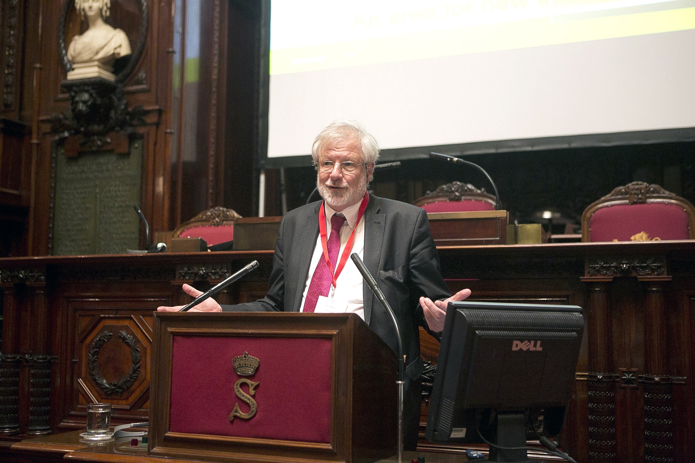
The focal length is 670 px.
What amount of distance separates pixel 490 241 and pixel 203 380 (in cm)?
173

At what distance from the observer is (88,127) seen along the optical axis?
17.5 feet

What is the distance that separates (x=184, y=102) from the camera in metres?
5.26

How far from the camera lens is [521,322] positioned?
152 cm

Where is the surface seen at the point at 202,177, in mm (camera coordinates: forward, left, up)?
(5445, 1191, 441)

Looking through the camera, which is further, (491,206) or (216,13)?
(216,13)

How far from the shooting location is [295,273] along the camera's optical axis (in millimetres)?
2266

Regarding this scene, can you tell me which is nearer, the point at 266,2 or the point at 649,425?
the point at 649,425

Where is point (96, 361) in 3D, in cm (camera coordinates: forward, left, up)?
(340, 128, -66)

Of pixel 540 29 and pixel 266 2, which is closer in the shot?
pixel 540 29

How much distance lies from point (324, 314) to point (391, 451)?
46 centimetres

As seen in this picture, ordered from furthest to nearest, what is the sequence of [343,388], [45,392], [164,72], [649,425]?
[164,72], [45,392], [649,425], [343,388]

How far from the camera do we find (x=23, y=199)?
5.47 metres

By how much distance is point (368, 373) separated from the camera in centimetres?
161

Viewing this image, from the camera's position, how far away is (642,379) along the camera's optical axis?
8.42 feet

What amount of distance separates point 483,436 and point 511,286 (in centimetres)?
136

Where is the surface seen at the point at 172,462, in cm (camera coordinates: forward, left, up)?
(157, 41, -54)

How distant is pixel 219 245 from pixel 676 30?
10.6 ft

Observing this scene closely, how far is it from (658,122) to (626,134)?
0.21m

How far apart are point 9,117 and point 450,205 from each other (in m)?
3.87

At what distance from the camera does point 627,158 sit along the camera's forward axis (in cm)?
507

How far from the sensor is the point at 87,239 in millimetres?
5293

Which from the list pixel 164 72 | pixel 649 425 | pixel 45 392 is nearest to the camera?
pixel 649 425
